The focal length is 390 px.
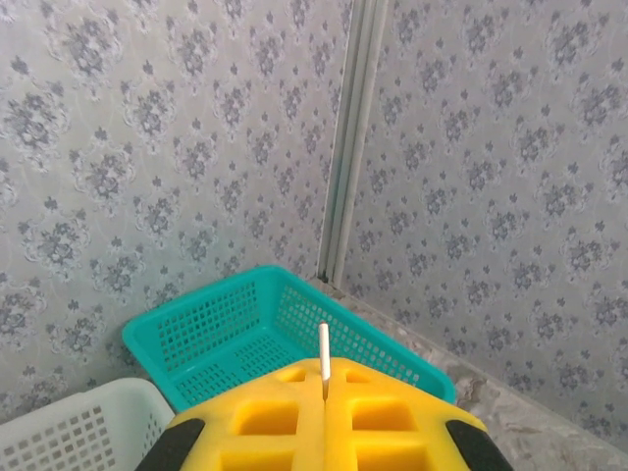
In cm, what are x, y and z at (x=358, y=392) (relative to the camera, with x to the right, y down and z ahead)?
(0.8, 2.9, 7.2)

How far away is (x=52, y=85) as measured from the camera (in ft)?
1.157

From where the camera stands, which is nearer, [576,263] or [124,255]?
[124,255]

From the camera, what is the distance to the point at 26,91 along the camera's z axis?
34.0 cm

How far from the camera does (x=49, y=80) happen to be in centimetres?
35.0

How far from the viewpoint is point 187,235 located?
540 mm

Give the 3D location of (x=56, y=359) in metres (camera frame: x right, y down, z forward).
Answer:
(-0.315, 0.148, 0.457)

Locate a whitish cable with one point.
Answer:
[324,347]

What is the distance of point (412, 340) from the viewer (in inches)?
26.78

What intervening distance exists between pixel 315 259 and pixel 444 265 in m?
0.270

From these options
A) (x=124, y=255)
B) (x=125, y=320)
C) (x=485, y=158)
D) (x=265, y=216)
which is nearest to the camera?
(x=124, y=255)

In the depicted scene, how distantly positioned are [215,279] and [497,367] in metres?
0.512

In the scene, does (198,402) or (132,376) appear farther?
(132,376)

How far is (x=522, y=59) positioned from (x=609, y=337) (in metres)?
0.412

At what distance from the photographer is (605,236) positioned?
1.694 ft

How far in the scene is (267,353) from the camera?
1.983 ft

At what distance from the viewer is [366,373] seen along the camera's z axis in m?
0.082

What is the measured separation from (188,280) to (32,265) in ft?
0.676
